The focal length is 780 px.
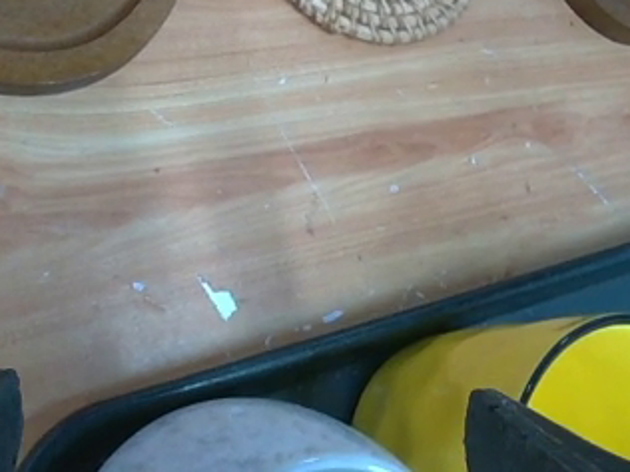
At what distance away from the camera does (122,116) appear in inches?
9.64

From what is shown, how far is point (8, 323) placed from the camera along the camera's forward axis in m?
0.219

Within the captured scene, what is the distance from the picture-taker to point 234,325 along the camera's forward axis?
253mm

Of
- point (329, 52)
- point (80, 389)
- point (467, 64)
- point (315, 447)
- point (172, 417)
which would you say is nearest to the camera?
point (315, 447)

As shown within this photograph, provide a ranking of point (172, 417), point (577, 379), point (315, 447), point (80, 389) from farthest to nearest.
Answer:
point (577, 379)
point (80, 389)
point (172, 417)
point (315, 447)

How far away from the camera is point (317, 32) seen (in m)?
0.285

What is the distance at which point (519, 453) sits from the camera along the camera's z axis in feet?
0.395

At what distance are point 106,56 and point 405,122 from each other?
0.116 metres

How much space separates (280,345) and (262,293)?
0.018 metres

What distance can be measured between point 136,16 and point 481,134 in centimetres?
14.3

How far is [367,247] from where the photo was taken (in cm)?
28.2

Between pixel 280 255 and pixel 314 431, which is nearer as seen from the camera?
pixel 314 431

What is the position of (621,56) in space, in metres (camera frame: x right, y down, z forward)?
(0.133, -0.078, 0.361)

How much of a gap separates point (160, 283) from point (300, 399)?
61mm

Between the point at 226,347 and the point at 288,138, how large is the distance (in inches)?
2.98

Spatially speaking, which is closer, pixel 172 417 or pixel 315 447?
pixel 315 447

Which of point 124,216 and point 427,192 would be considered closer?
point 124,216

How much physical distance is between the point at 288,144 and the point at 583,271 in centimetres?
12.1

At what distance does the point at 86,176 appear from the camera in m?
0.236

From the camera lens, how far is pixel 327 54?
28.6 cm

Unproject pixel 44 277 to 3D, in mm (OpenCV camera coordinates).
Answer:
(-80, 12, 226)

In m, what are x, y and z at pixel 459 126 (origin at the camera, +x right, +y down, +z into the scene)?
(0.055, -0.042, 0.311)

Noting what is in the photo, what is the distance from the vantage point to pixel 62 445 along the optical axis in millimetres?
200
